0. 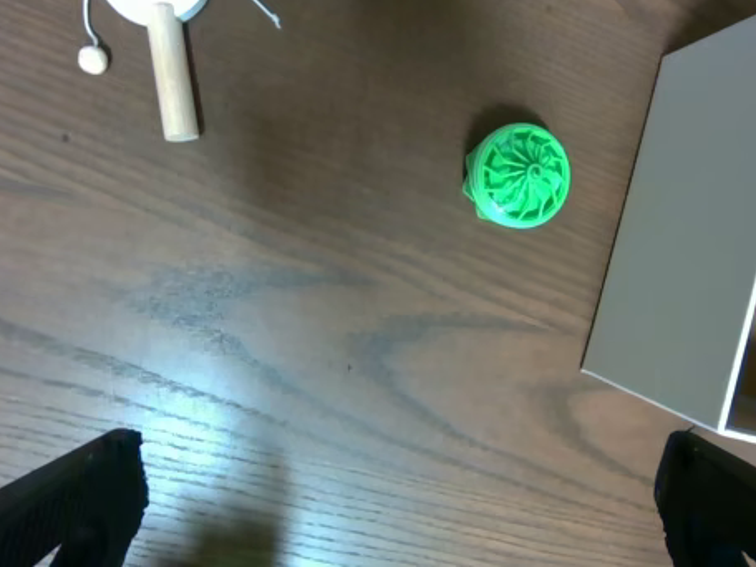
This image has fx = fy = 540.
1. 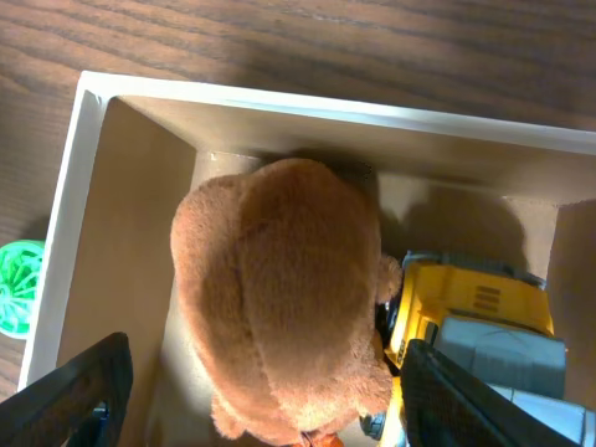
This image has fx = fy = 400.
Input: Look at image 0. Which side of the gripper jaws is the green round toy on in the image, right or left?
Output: right
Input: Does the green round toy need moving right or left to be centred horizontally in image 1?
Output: right
